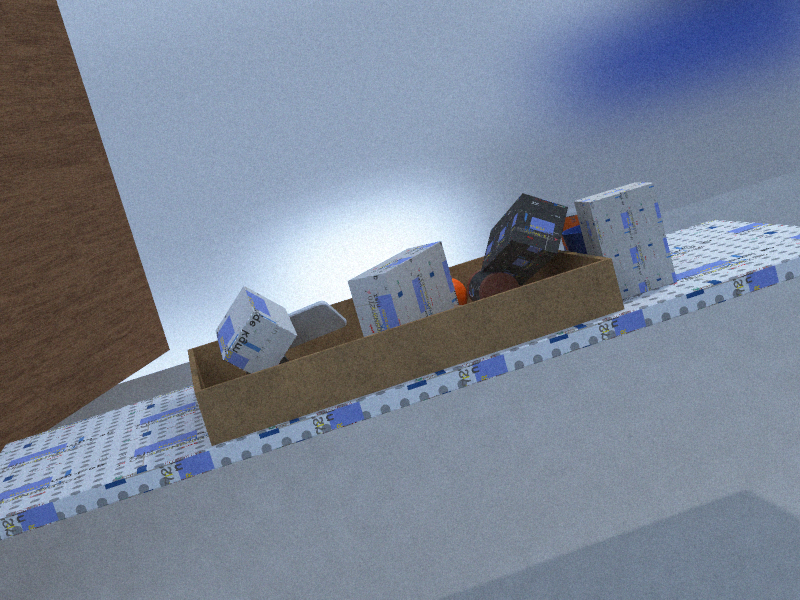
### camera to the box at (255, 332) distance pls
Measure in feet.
5.1 ft

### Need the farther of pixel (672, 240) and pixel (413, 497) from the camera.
pixel (413, 497)

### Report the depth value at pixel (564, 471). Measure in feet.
9.2 ft

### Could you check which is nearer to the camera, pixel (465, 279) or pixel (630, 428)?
pixel (465, 279)

